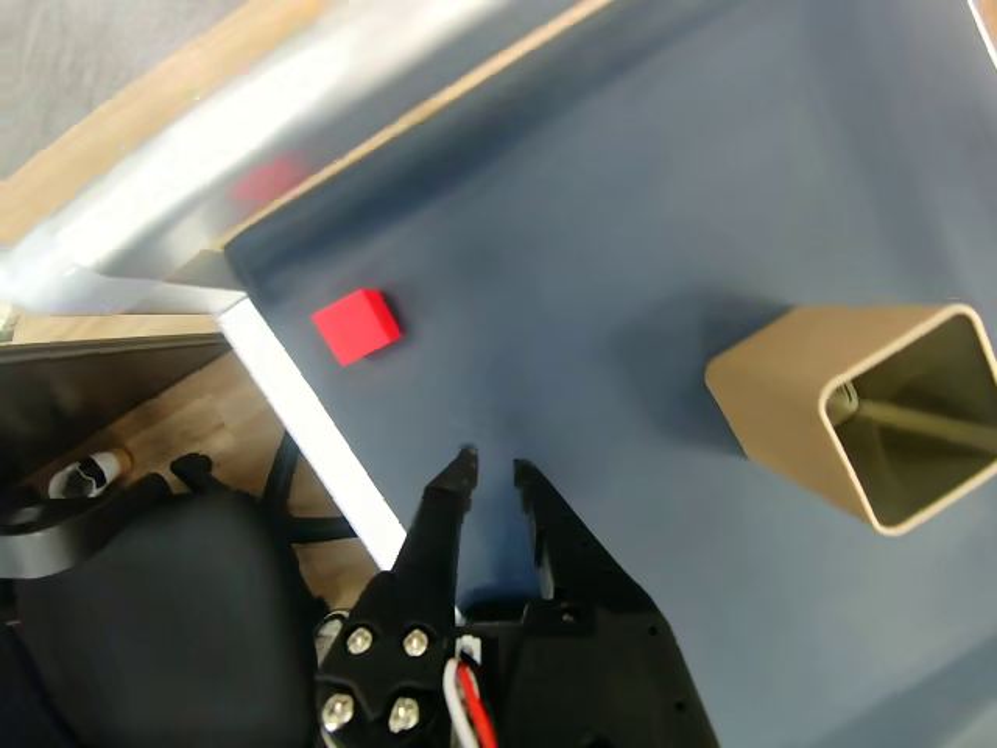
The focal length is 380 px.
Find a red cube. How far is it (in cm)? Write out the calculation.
Location: (355, 326)
Endpoints: (326, 340), (389, 309)
Size in pixels = √((389 - 326)² + (340 - 309)²) = 70 px
Actual size ≈ 3.5 cm
Depth = focal length × actual size / size in pixels = 380 × 3.5 / 70 = 19.0 cm
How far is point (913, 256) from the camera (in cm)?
19.4
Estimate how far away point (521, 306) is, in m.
0.205
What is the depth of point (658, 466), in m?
0.219
